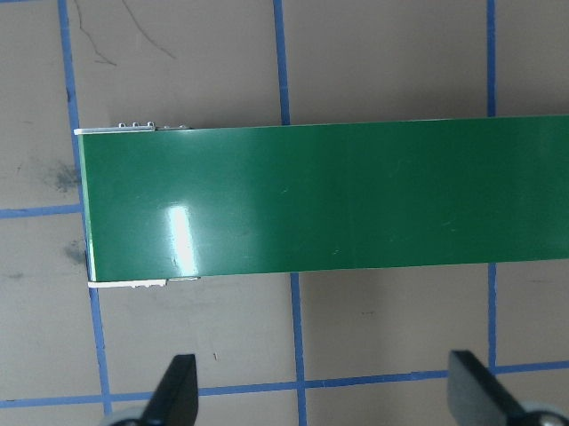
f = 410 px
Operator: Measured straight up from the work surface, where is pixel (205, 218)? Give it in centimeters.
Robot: 7.0 cm
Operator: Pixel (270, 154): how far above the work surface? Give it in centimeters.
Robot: 7.0 cm
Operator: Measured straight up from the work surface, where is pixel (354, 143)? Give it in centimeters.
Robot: 6.9 cm
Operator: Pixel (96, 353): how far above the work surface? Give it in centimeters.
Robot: 0.0 cm
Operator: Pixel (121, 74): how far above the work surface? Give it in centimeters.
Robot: 0.0 cm
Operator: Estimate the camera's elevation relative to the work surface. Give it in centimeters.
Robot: 48.6 cm
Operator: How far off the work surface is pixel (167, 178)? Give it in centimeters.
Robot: 7.0 cm
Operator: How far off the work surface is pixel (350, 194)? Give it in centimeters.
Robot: 6.9 cm
